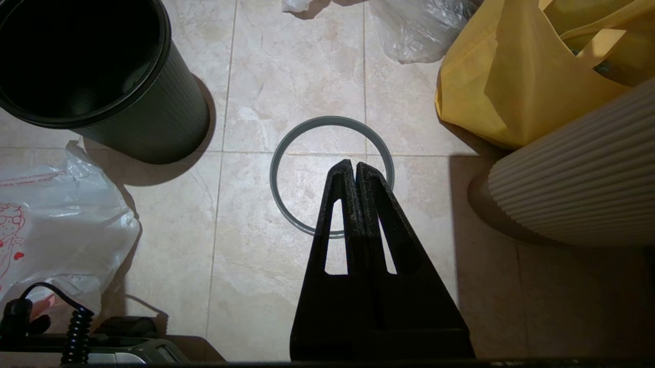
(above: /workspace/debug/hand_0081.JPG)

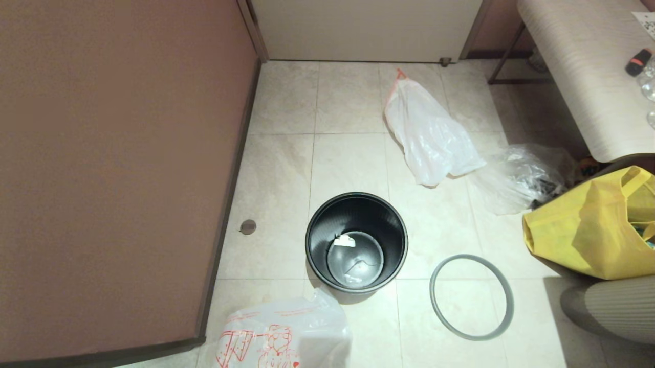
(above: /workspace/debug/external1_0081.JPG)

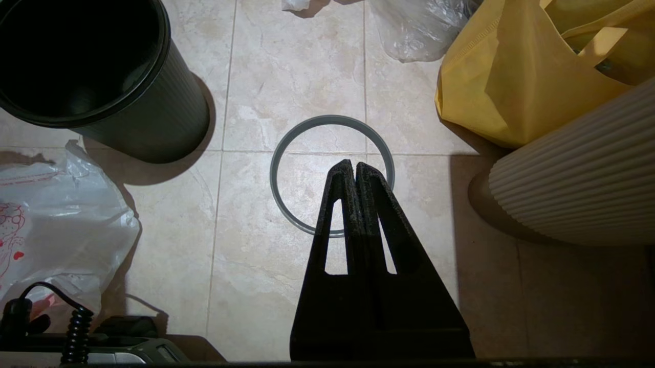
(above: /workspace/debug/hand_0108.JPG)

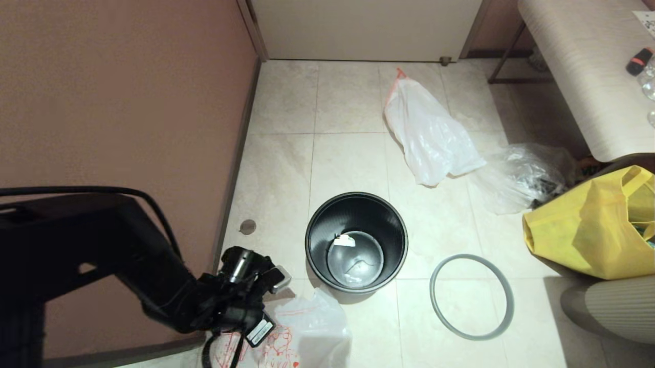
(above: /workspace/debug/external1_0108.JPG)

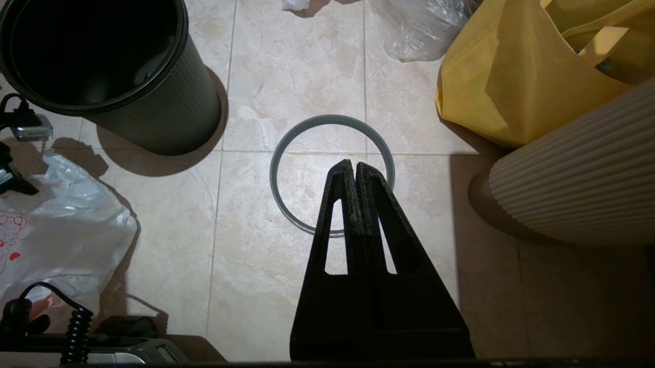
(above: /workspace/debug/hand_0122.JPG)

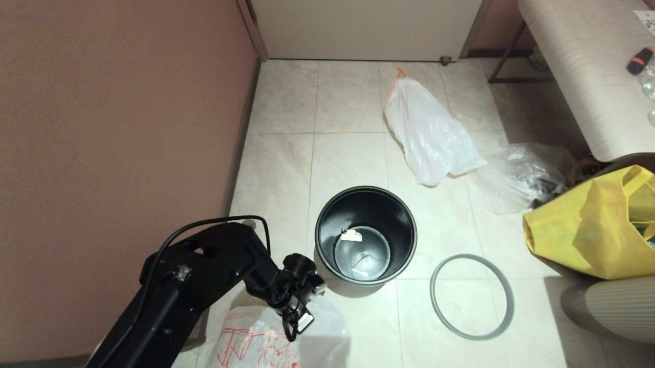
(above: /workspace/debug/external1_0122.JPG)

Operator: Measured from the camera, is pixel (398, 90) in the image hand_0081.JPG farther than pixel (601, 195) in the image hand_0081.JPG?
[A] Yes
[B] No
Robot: A
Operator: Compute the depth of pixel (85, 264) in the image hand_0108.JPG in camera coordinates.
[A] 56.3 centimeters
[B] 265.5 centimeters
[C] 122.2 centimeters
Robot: A
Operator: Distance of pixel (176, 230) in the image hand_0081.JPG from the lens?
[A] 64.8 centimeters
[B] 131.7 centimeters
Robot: A
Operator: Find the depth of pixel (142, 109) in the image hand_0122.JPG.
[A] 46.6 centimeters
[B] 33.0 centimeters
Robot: A
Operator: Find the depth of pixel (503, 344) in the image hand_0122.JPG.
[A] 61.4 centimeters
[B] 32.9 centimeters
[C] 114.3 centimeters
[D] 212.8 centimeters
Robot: A
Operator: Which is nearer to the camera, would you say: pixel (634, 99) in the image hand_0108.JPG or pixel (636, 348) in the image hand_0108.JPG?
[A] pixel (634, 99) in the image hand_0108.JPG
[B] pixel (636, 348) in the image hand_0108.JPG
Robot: A
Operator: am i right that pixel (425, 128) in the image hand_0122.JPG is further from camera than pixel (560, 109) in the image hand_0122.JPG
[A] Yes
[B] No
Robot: A
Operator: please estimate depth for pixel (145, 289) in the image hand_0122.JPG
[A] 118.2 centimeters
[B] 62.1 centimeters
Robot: B
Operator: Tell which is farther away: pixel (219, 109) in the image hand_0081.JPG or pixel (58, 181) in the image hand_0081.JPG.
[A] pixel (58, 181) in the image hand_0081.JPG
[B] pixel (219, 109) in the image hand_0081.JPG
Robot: B
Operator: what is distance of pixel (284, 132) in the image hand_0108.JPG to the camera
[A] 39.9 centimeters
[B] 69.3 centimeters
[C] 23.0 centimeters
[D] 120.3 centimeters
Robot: B
